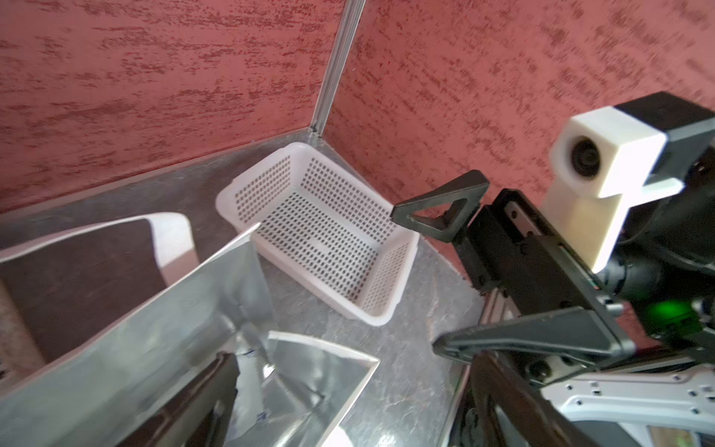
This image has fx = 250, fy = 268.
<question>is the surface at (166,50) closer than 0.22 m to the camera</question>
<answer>no</answer>
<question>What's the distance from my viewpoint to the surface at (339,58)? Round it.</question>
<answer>0.70 m</answer>
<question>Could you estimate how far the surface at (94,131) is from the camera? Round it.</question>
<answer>0.41 m</answer>
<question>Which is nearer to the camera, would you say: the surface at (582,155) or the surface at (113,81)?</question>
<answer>the surface at (582,155)</answer>
